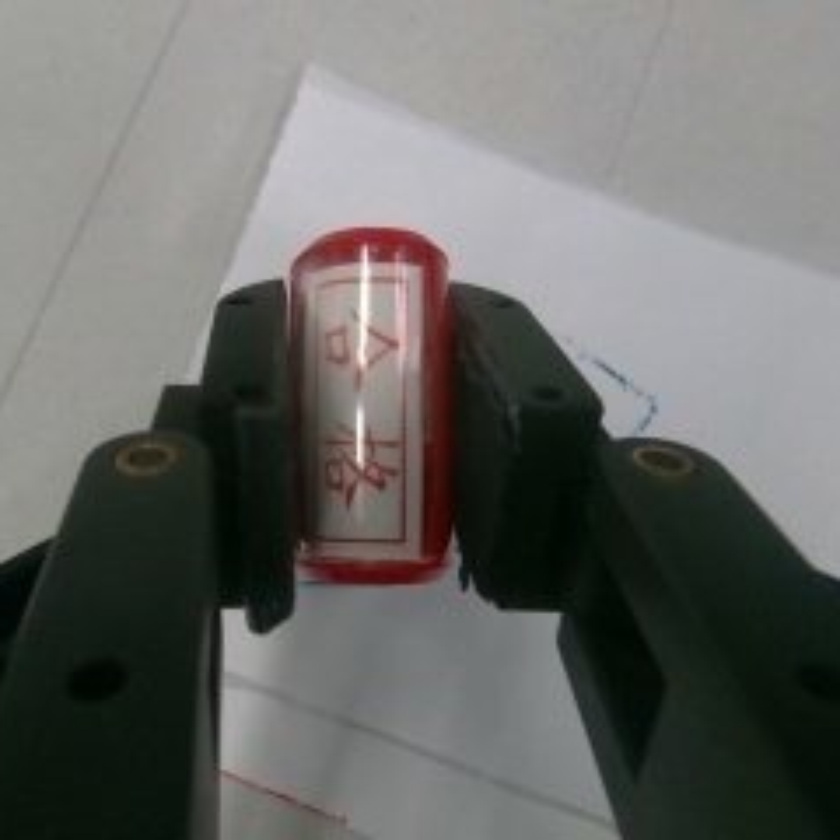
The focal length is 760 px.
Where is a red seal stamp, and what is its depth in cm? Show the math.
Pixel: (369, 418)
Edge pixels: (369, 229), (369, 582)
Size in the image = 582 - 229 = 353 px
Physical size ≈ 4.8 cm
Distance = focal length × physical size / size in the image = 760 × 4.8 / 353 = 10.3 cm
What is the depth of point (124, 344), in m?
0.14
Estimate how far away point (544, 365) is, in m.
0.09
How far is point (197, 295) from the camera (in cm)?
14.5
